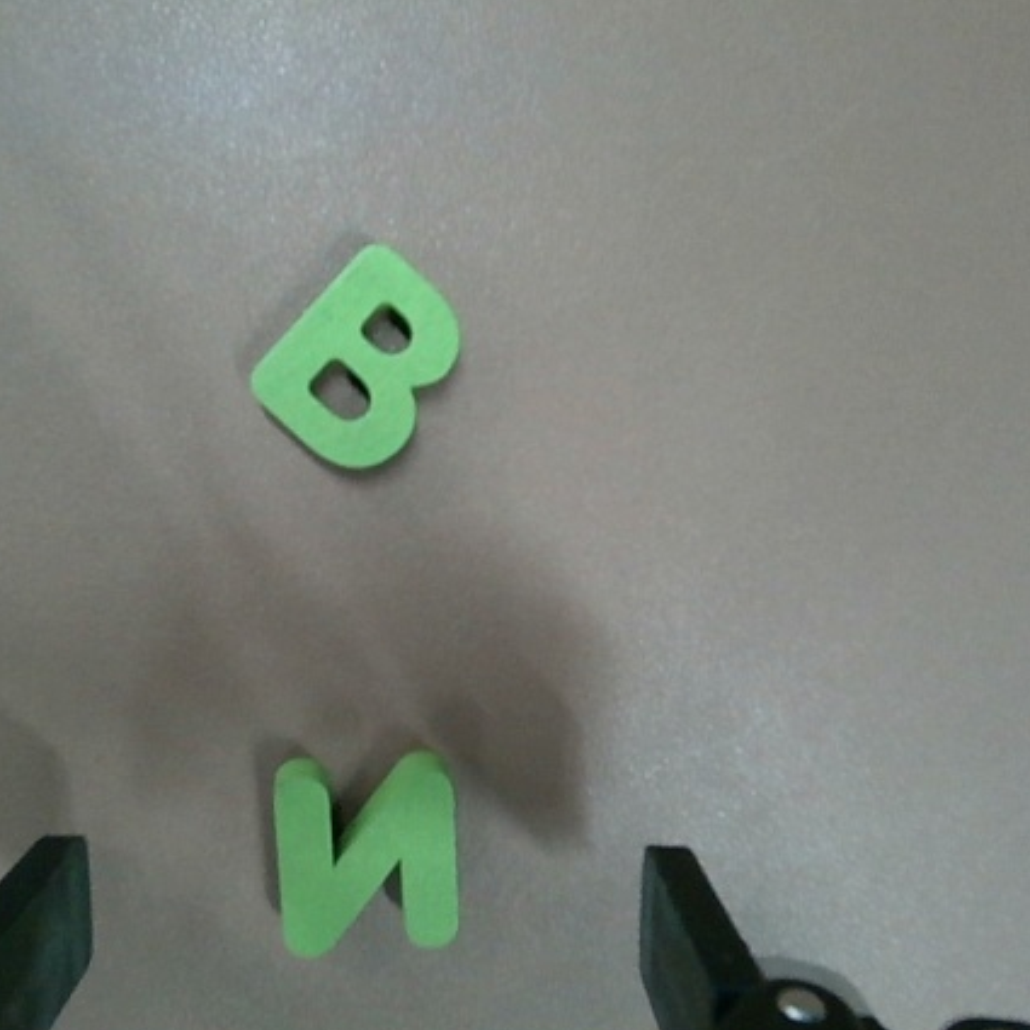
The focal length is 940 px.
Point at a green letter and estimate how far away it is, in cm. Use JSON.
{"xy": [405, 827], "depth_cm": 15.4}
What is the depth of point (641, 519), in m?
0.16
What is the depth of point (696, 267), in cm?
15.4
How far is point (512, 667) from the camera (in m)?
0.16
